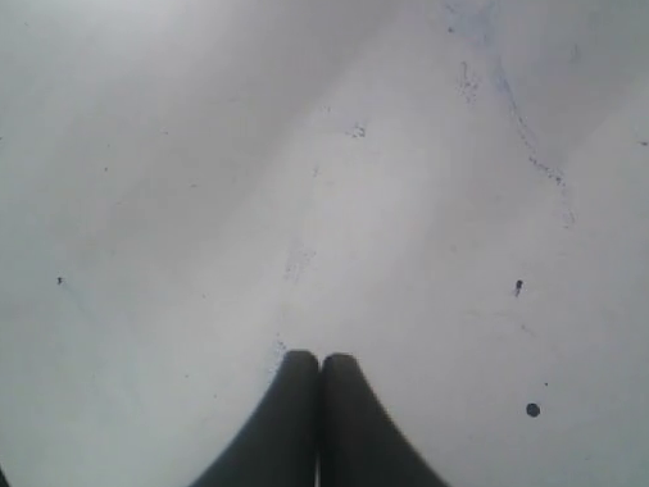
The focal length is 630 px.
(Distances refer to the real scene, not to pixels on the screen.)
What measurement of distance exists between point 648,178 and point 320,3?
17.1 cm

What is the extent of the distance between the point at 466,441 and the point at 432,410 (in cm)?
1.6

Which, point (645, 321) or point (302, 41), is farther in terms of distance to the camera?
point (302, 41)

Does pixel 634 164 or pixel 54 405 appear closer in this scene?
pixel 634 164

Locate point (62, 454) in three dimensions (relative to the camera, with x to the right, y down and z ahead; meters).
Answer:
(-0.122, 0.098, 0.297)

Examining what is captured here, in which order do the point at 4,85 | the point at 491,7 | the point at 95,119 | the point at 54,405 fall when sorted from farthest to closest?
the point at 4,85 > the point at 95,119 > the point at 54,405 > the point at 491,7

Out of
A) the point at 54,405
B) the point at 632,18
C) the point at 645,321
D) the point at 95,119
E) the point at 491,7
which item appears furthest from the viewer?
the point at 95,119

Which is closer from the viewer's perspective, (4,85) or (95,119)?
(95,119)

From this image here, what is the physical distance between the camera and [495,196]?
0.248m

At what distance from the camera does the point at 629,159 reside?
9.13 inches

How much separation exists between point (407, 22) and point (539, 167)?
94 mm

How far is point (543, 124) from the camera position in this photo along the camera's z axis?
248 mm

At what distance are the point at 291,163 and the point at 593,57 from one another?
132mm

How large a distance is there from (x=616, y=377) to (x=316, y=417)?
0.158 m

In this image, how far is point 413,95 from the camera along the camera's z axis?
0.900ft

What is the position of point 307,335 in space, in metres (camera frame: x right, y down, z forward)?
(-0.007, 0.038, 0.263)

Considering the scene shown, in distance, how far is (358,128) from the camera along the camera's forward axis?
28.1cm

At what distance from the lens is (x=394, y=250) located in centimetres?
25.8

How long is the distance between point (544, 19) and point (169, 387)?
22.4cm

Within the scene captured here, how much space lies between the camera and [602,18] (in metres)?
0.250

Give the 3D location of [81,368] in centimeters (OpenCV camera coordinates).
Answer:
(-11.7, 6.0, 30.6)

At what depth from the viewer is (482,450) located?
225 mm

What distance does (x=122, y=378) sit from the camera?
0.295m
